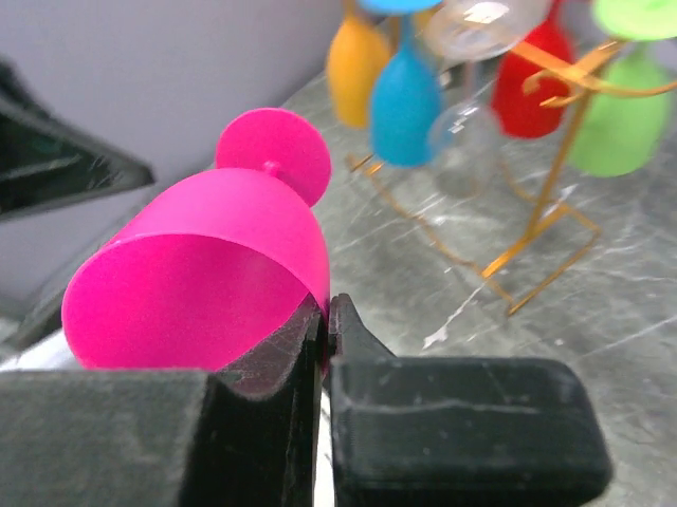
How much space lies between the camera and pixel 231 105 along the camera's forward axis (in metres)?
0.768

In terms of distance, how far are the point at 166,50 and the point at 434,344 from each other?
1.924 feet

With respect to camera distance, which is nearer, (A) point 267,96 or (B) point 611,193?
(B) point 611,193

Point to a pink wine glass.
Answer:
[201, 263]

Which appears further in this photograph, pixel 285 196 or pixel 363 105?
pixel 363 105

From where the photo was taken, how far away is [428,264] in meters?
0.599

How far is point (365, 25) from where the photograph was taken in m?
0.426

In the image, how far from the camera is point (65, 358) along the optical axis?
0.464 metres

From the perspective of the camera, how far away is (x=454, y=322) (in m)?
0.556

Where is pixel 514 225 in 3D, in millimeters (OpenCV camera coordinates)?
(243, -36, 599)

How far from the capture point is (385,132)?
0.430 m

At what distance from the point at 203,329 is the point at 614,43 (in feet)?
1.061

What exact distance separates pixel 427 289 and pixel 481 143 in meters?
0.253

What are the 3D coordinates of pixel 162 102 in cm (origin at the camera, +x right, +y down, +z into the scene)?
(-30.1, -24.1, 67.4)

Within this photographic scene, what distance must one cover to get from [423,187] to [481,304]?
0.682 ft

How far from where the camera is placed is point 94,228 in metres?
0.733

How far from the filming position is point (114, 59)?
58.8 centimetres

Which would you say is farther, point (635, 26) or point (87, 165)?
point (635, 26)
